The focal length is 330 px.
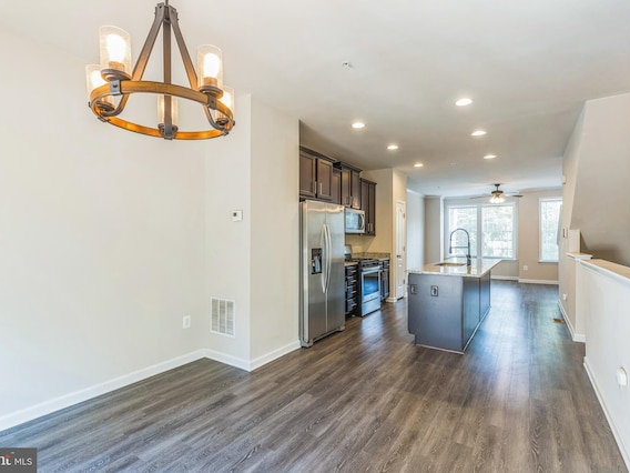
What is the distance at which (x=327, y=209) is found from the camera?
4.35 m

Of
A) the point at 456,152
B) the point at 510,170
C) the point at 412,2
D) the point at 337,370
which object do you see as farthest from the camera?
the point at 510,170

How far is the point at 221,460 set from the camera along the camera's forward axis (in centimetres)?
201

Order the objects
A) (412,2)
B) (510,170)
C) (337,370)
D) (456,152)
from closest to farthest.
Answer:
(412,2) < (337,370) < (456,152) < (510,170)

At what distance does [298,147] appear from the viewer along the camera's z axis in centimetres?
411

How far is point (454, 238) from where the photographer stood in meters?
11.0

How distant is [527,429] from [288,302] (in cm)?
245

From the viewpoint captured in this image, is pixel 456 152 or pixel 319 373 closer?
pixel 319 373

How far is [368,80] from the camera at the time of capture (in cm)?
296

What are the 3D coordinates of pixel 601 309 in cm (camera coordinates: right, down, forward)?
(237, 60, 272)

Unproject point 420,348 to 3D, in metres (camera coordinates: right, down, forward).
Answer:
(1.29, 1.36, 4.00)

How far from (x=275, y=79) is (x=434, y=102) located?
1669 millimetres

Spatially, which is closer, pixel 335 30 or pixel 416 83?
pixel 335 30

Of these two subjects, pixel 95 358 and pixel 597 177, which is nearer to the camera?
pixel 95 358

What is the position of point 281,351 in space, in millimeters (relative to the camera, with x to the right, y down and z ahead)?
(-384, 1300, 3723)

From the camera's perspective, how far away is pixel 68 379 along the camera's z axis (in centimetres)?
261

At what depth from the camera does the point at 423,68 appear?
2.75 metres

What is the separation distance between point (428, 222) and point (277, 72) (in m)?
9.32

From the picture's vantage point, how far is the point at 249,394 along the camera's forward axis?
2831 millimetres

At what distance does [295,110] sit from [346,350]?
2848 millimetres

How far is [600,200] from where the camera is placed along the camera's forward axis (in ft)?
13.3

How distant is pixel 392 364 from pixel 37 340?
3.13 m

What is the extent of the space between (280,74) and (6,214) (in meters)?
2.33
